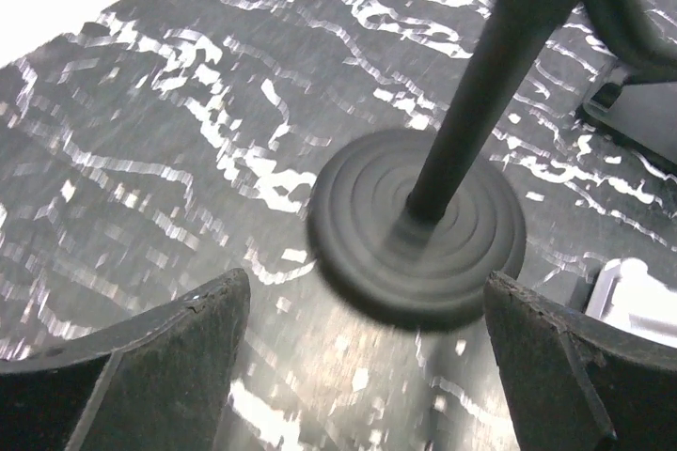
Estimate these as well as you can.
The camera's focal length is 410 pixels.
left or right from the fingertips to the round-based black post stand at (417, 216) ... Right
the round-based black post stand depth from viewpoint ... 195 mm
